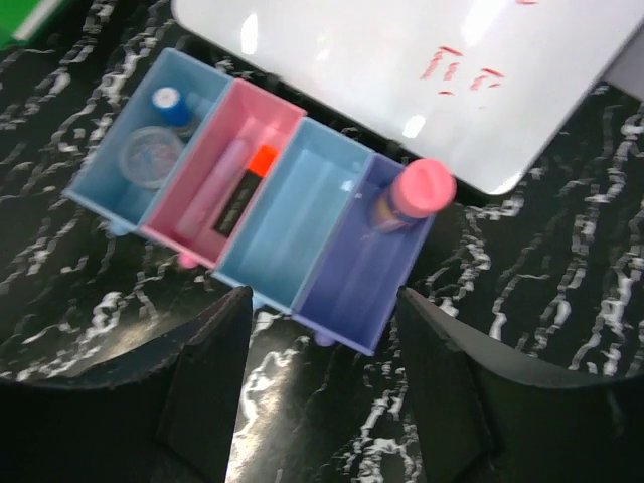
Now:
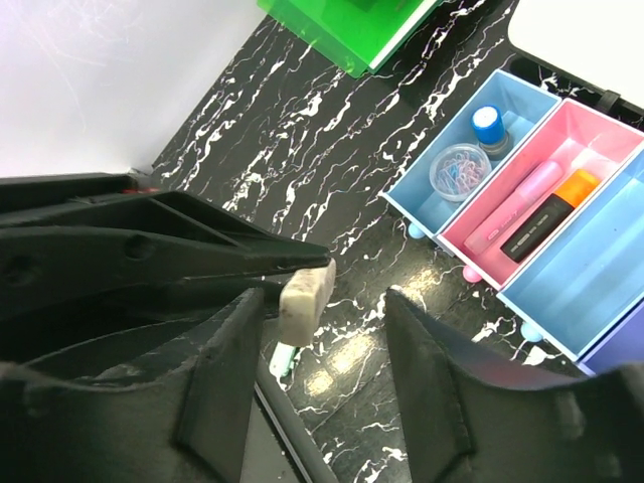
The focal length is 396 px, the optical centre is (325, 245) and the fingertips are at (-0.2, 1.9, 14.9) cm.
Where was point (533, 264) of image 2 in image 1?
[241, 236]
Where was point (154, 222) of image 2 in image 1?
out of view
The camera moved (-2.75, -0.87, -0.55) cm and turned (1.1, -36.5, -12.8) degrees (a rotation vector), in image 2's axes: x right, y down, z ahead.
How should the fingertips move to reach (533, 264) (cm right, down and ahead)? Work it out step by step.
Same point in image 1: (241, 236)
Lens distortion: small, but the point shifts too little to triangulate reliably
Depth: about 33.7 cm
Right of the camera: about 17.9 cm
Down from the camera: about 1.6 cm
Offset = (right, down, depth) - fingertips = (17.9, 1.6, 33.7) - (-0.2, 1.9, 14.9) = (18.1, -0.3, 18.8) cm
Between the fingers? no
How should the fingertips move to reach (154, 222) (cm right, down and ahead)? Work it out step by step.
Same point in image 1: out of view, so can't triangulate
Depth: about 16.1 cm
Right of the camera = (x - centre x) * depth / focal length = (154 - 325) * 16.1 / 396 = -7.0 cm
Down from the camera = (y - centre y) * depth / focal length = (222 - 245) * 16.1 / 396 = -0.9 cm
Offset = (right, down, depth) - fingertips = (-7.0, -0.9, 16.1) - (-0.2, 1.9, 14.9) = (-6.8, -2.8, 1.2) cm
Between the fingers? no
